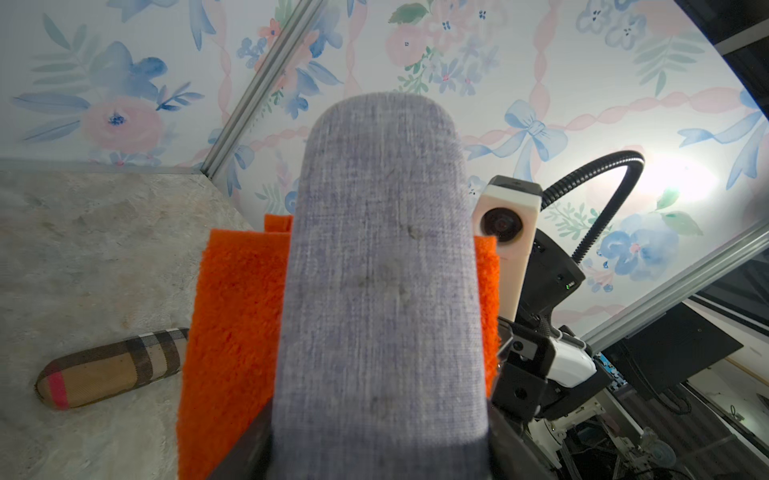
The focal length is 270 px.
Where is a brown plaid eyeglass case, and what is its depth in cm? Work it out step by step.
Pixel: (94, 374)
Endpoints: (108, 345), (121, 392)
Size in the image = sqrt((121 - 108)^2 + (392 - 345)^2) = 49 px
True size ≈ 5.7 cm
Distance from the camera = focal length * true size / size in the image = 270 * 5.7 / 49 = 31.4 cm
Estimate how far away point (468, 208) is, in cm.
8.3
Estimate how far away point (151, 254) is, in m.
0.48
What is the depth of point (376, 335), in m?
0.07
